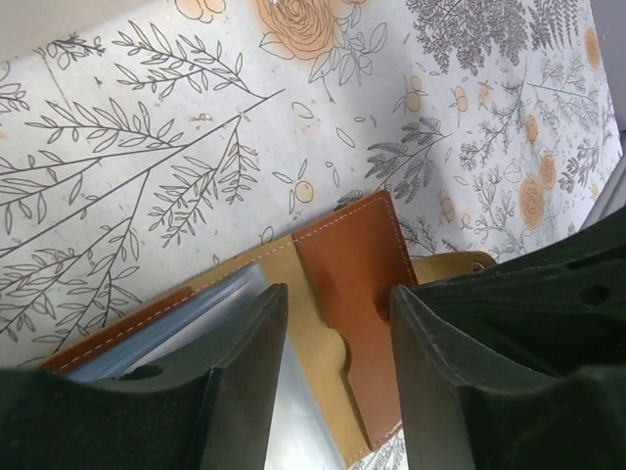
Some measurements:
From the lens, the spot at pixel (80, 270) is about 4.9 inches away.
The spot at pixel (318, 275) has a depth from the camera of 6.6 inches.
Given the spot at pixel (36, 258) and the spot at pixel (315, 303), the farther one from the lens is the spot at pixel (315, 303).
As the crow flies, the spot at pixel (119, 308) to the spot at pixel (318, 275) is 2.8 inches.
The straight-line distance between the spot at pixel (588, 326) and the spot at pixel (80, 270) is 6.7 inches.
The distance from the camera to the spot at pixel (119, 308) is 5.1 inches.
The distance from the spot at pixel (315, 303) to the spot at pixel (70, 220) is 3.5 inches.
